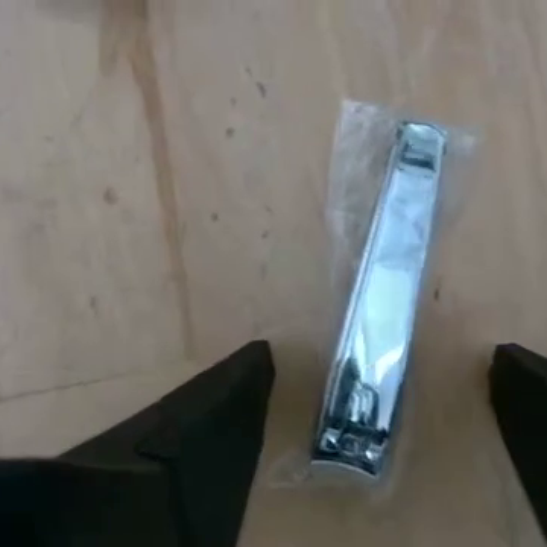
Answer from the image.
The estimate for the length of the silver nail clipper is 62 mm.
The camera depth at the silver nail clipper is 84 mm.
To grasp the silver nail clipper, the gripper must open about 11 mm.
